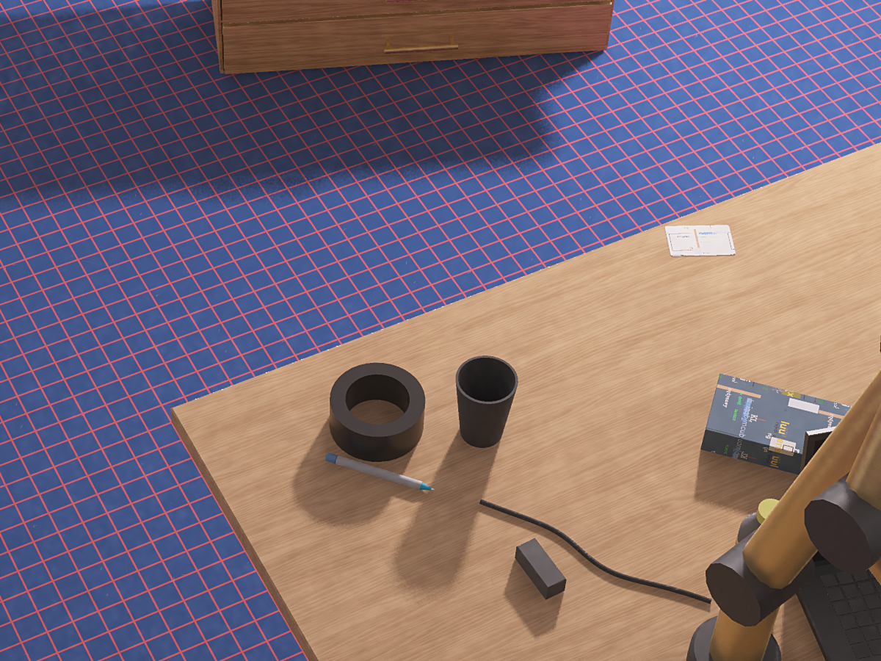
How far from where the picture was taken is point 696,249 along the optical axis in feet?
8.35

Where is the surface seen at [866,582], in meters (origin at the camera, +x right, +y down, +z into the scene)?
(0.481, 0.284, 2.196)

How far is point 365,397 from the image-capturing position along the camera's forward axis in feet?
7.69

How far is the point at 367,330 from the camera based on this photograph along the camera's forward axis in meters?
3.45

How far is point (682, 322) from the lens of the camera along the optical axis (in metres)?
2.46

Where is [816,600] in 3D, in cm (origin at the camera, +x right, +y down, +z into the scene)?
(42.1, 30.2, 217.8)

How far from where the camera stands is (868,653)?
2.13 m

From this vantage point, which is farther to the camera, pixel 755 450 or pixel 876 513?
pixel 755 450

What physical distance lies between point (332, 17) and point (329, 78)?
0.13m

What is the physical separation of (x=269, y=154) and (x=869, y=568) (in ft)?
7.25

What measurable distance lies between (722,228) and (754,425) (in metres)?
0.37

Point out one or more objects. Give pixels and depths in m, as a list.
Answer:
- block (540, 568): 2.172 m

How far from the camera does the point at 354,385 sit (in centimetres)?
231.2

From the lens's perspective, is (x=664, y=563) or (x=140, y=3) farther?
(x=140, y=3)

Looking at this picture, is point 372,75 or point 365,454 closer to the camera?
point 365,454

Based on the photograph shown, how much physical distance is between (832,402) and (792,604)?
0.903 feet

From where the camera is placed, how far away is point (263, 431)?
231.1 centimetres

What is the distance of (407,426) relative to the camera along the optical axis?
2266mm
